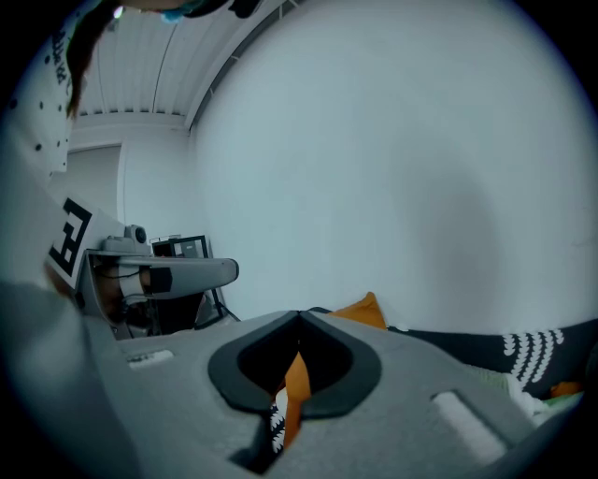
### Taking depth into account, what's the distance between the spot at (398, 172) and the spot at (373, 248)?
roughly 23.4 centimeters

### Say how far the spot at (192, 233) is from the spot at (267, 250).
roughly 159.3 centimeters

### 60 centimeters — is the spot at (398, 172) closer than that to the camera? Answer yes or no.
yes

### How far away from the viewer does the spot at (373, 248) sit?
roughly 40.7 centimeters

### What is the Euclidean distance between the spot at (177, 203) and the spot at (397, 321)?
roughly 238.0 centimeters

